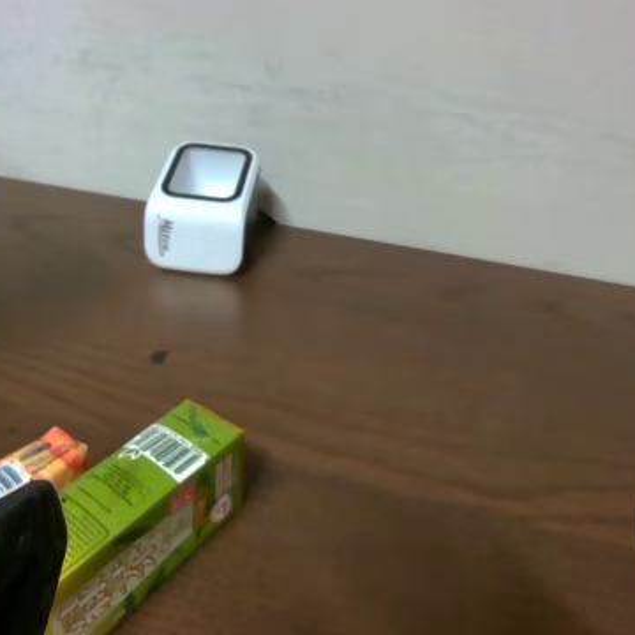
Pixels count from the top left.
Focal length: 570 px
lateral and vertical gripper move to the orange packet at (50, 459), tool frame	left 4.9 inches and down 3.3 inches
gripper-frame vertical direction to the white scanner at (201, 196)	down
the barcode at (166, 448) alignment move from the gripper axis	left 3.0 inches and down 3.3 inches
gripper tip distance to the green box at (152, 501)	5.9 inches
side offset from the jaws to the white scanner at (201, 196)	left 4.8 inches
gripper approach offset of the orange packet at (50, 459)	4.8 inches
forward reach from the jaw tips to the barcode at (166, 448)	5.0 inches
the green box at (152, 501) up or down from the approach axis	down
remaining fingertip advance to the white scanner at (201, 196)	16.2 inches
